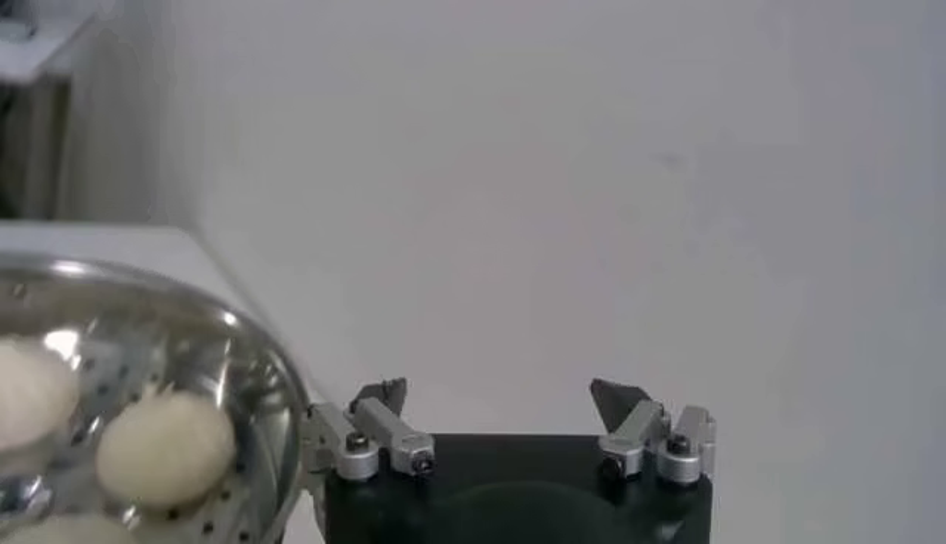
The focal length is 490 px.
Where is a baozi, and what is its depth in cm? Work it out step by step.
Position in the image: (167, 445)
Edge pixels: (124, 409), (206, 492)
Apparent size = sqrt((206 - 124)^2 + (492 - 409)^2) = 117 px
Physical size: about 8.0 cm
Depth = focal length * physical size / apparent size = 490 * 8.0 / 117 = 33.5 cm
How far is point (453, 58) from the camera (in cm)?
49.0
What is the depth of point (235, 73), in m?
0.792
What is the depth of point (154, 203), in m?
1.039
